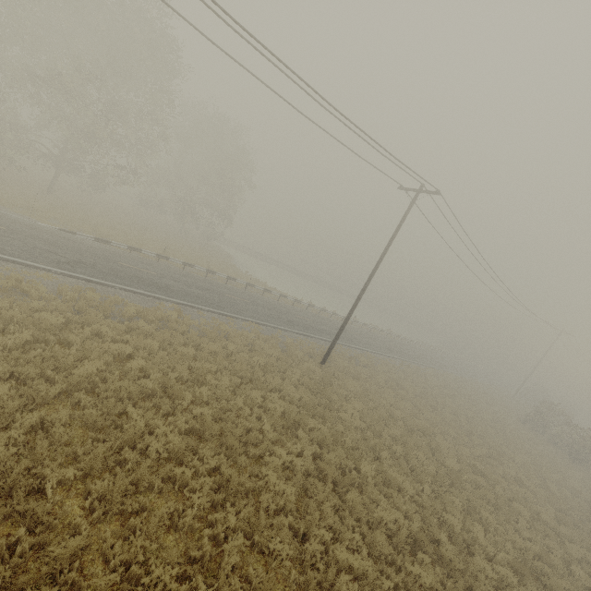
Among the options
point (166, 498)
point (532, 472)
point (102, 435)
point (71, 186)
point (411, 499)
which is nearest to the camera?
point (166, 498)

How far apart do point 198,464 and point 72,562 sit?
120 inches

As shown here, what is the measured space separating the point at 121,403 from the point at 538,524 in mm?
17035

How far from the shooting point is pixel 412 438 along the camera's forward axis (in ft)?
45.3

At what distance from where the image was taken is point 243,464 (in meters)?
8.38

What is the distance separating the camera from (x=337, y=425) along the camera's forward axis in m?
12.8

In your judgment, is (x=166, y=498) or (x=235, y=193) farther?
(x=235, y=193)

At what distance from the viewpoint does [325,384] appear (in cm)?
1619

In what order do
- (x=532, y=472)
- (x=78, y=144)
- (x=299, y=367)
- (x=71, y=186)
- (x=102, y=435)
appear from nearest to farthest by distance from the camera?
1. (x=102, y=435)
2. (x=299, y=367)
3. (x=532, y=472)
4. (x=78, y=144)
5. (x=71, y=186)

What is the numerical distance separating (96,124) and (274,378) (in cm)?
2539

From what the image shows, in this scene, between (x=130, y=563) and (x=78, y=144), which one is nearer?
(x=130, y=563)

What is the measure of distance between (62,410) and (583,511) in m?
26.0

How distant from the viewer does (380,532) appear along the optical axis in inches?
342

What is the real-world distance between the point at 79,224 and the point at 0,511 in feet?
75.6

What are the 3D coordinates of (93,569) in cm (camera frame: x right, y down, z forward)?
(-333, 452, 488)

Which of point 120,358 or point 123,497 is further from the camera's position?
point 120,358

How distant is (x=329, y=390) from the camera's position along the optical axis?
15.0 metres

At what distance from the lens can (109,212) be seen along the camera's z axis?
31.3 metres

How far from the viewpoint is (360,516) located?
28.1 feet

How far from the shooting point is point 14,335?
8.52m

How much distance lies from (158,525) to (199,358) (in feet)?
22.7

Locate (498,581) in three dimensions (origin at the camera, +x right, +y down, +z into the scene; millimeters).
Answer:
(6018, 8486, 8773)
